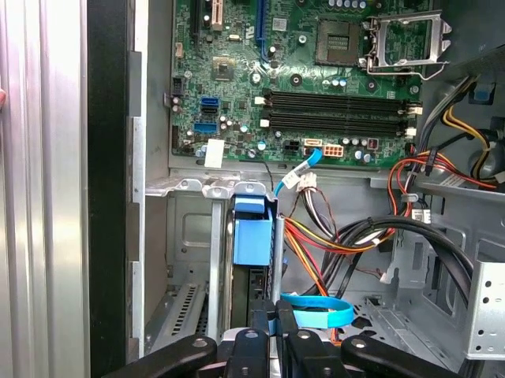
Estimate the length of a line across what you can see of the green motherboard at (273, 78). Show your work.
Physical span ≈ 24.7 cm
Edges: (172, 75), (420, 84)
Span in pixels = √((420 − 172)² + (84 − 75)²) = 248 px
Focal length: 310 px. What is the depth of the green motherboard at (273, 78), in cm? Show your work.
Distance = focal length × physical span / span in pixels = 310 × 24.7 / 248 = 30.9 cm
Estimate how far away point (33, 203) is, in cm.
33.2
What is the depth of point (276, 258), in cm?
19.1
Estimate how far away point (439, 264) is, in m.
0.34
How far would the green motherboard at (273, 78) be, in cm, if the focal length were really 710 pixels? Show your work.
Distance = focal length × physical span / span in pixels = 710 × 24.7 / 248 = 70.7 cm
